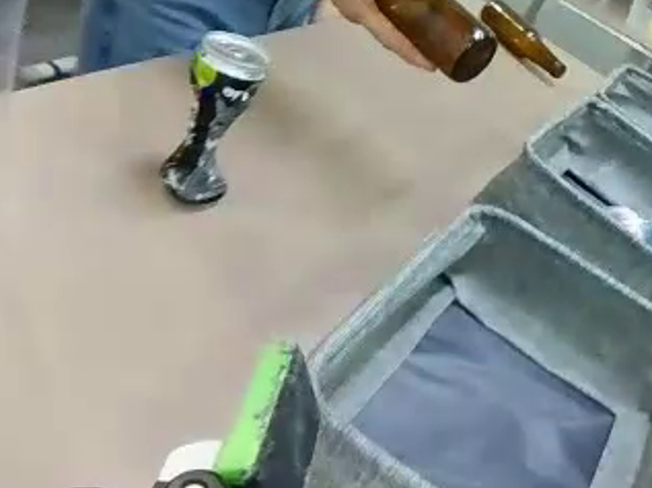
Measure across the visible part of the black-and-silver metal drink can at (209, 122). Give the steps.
Actual size ≈ 13.2 cm
Endpoints: (183, 202), (239, 36)
Size in pixels = √((239 − 183)² + (202 − 36)²) = 175 px
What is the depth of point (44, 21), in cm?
218.4
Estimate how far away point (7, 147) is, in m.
0.533
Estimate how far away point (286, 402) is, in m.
0.120
